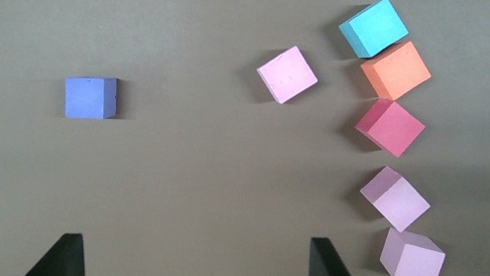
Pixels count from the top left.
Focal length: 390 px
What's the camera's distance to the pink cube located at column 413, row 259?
56.7 centimeters.
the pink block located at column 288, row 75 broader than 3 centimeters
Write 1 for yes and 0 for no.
1
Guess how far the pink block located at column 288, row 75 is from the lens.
54.6 centimeters.
